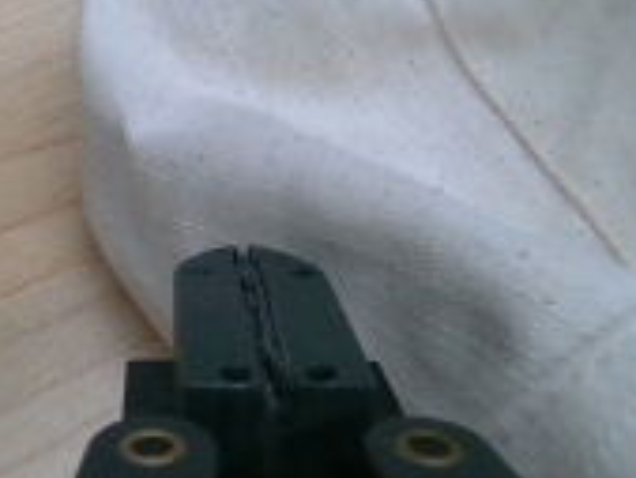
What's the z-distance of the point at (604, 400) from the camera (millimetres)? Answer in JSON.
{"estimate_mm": 96}

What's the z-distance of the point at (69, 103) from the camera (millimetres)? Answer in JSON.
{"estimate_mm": 150}

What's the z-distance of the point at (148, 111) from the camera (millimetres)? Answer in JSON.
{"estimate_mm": 119}

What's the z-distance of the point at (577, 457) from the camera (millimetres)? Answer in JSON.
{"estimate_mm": 96}

